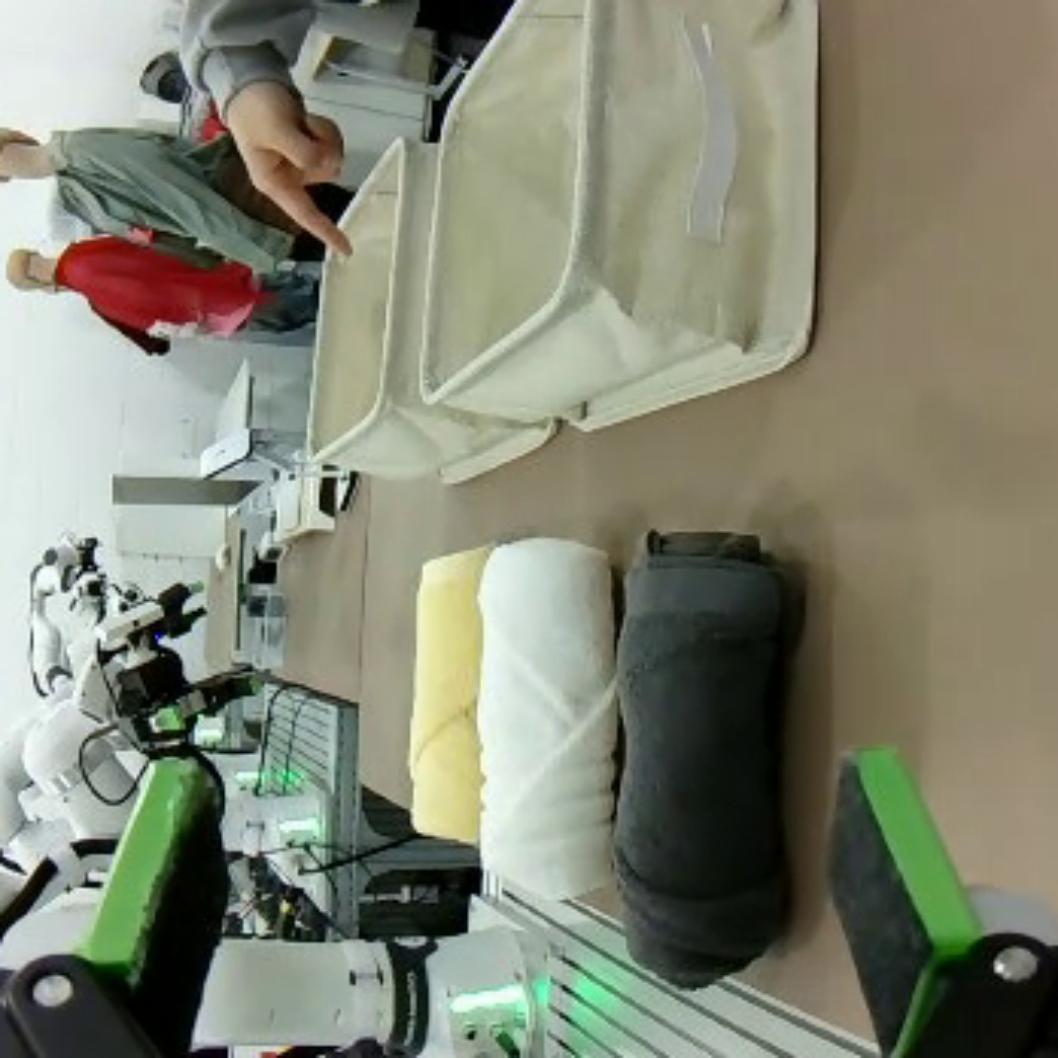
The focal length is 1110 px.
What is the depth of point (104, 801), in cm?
115.0
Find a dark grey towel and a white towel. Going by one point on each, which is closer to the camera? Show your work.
Dark grey towel: at (697, 840), depth ≈ 47.0 cm
White towel: at (548, 700), depth ≈ 64.0 cm
Depths: 47.0 < 64.0
Closer to the camera: dark grey towel
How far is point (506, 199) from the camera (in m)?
0.76
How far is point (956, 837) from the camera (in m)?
0.40
